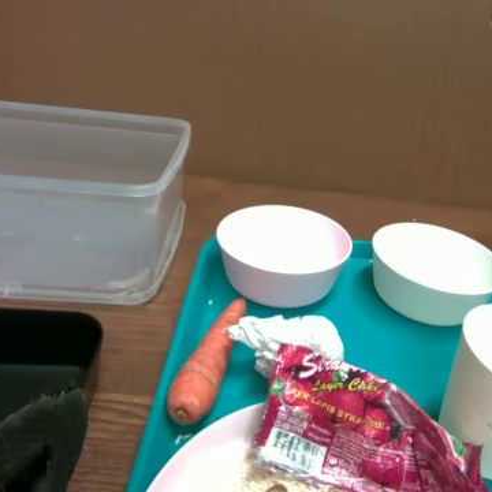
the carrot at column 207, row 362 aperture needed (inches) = 0.9
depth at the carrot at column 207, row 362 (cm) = 28.1
